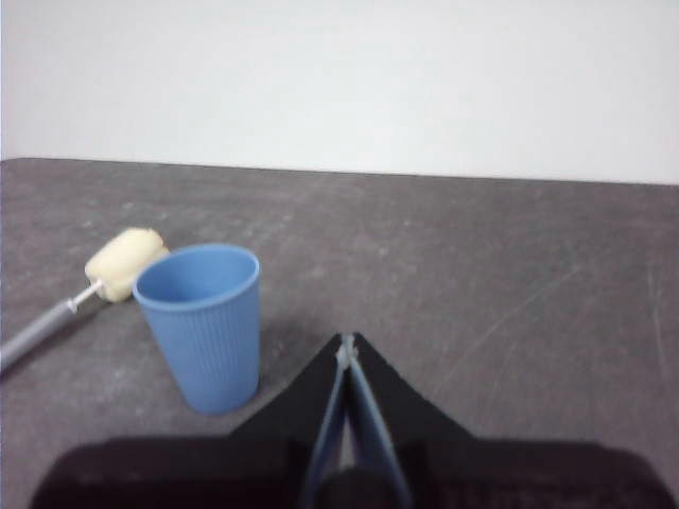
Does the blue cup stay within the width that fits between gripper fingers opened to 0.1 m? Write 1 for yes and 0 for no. 1
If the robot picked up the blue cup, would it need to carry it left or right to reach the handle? left
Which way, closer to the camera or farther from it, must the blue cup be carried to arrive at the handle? farther
